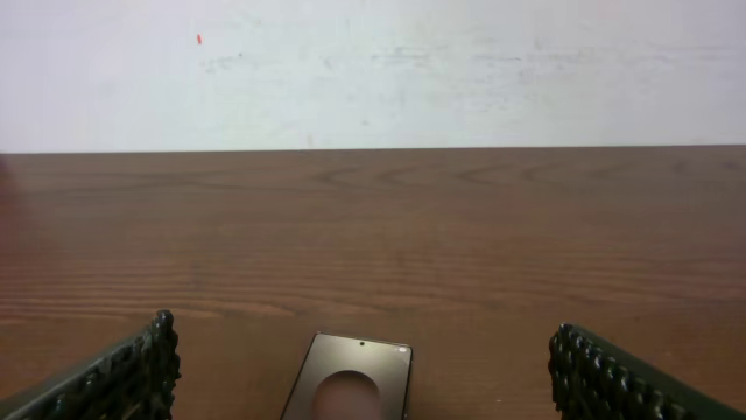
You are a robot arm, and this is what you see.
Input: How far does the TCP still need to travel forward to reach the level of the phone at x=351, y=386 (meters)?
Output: 0.103m
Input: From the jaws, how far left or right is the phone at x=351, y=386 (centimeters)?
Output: 1.6cm left
